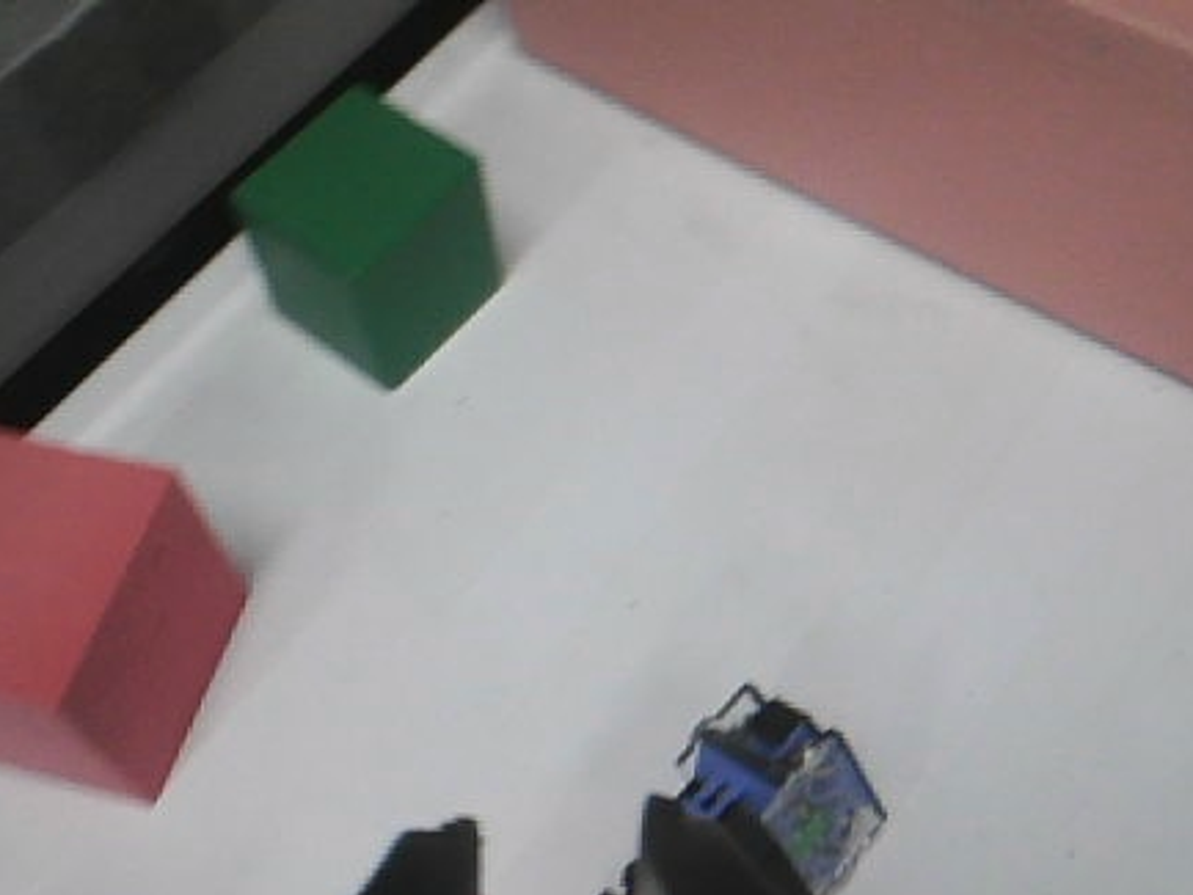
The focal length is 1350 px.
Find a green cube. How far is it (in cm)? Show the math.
Pixel: (365, 218)
Endpoints: (287, 143), (464, 320)
Apparent size = √((464 - 287)² + (320 - 143)²) = 250 px
True size ≈ 6.6 cm
Depth = focal length × true size / apparent size = 1350 × 6.6 / 250 = 35.6 cm
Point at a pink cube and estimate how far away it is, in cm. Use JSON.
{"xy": [45, 598], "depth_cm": 29.4}
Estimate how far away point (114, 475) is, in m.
0.307
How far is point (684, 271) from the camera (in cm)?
38.9
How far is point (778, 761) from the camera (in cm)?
27.7
